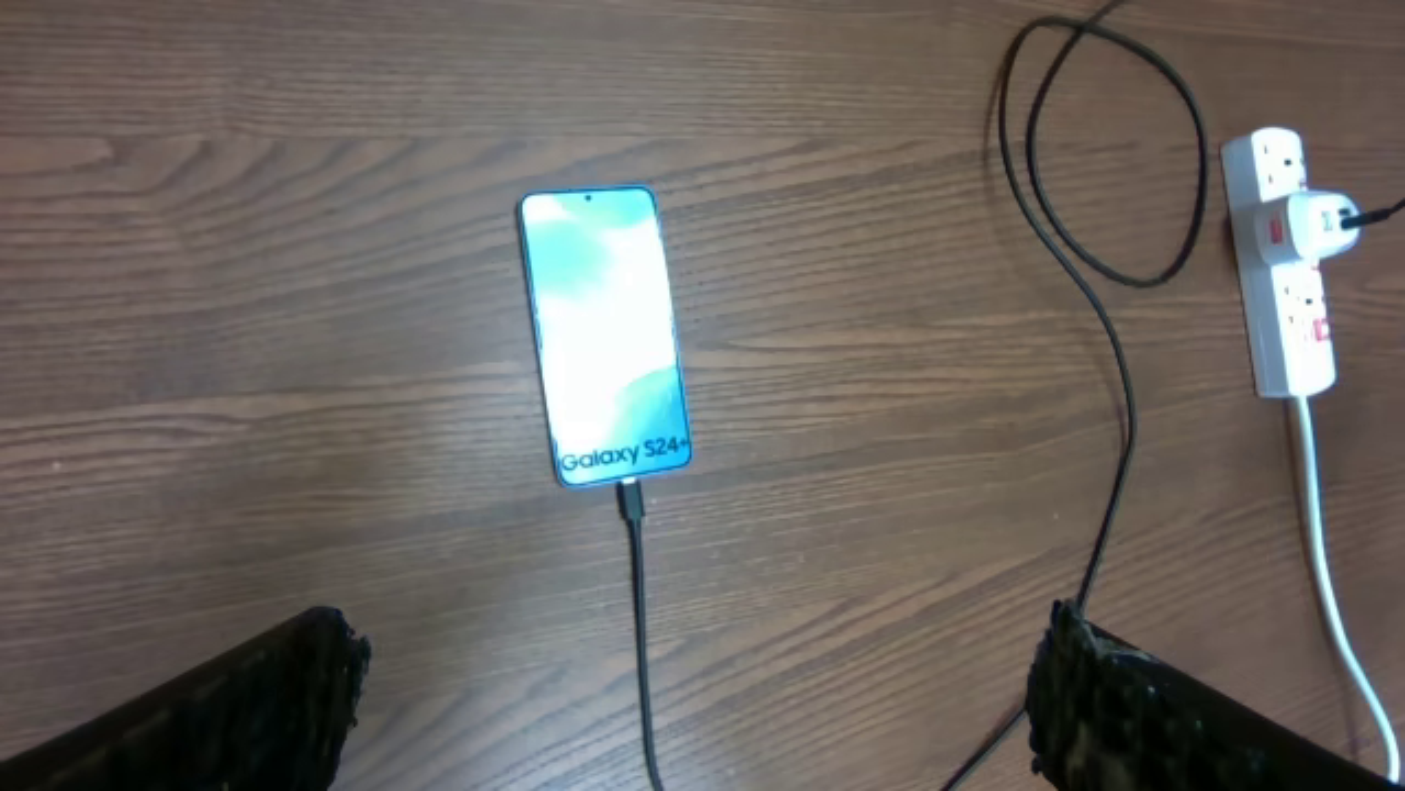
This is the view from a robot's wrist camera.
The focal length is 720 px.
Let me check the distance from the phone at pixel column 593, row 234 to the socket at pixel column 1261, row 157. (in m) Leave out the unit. 0.514
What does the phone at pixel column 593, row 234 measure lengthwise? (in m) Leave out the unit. 0.156
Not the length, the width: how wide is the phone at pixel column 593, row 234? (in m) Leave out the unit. 0.075
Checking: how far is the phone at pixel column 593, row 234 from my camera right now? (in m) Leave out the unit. 0.385
